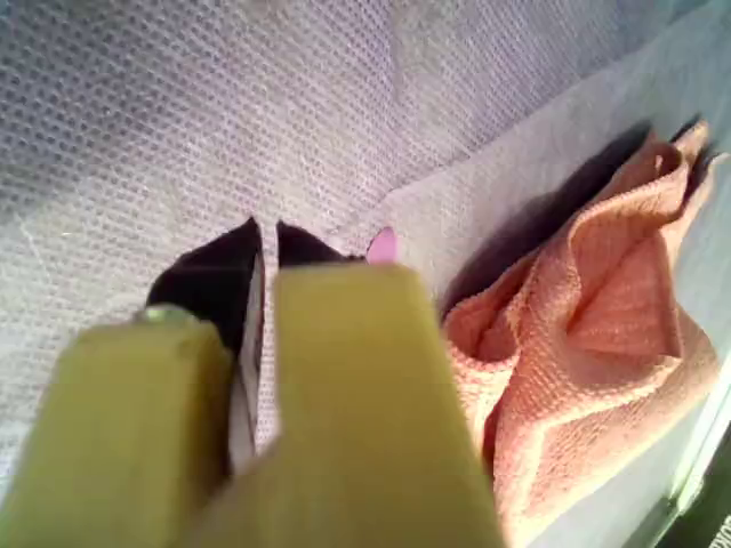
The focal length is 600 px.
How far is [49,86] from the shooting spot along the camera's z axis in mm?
77

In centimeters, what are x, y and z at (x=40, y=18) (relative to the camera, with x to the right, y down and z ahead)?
(-3.7, -3.2, 7.3)

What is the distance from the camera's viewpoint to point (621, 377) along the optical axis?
154mm

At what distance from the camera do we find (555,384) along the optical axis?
15.3 centimetres

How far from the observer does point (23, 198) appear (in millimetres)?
81

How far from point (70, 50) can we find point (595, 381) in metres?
0.137

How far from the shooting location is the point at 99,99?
0.267ft

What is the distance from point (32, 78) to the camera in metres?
0.075

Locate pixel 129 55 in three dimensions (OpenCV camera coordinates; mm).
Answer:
(-29, -31, 81)

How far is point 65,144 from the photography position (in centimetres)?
8.1

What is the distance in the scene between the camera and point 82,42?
0.252ft

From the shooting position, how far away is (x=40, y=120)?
7.8 cm

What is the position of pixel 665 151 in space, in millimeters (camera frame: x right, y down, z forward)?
(108, -44, 198)
